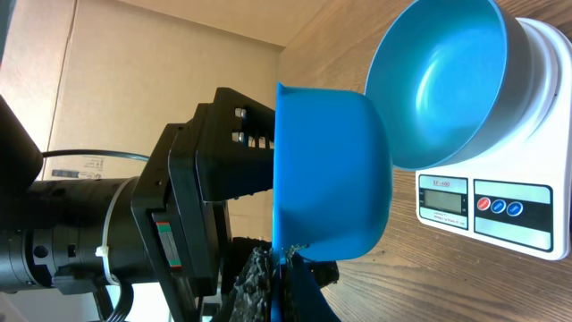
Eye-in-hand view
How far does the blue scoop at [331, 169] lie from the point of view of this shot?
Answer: roughly 101 mm
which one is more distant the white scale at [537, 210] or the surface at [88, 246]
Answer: the white scale at [537, 210]
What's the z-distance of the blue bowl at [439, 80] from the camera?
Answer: roughly 326 mm
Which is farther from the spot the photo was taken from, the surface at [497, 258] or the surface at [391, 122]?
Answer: the surface at [391, 122]
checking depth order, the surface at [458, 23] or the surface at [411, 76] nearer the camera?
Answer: the surface at [458, 23]
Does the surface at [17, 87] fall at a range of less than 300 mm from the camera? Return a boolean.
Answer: false
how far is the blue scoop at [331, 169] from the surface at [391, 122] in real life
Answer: roughly 277 mm
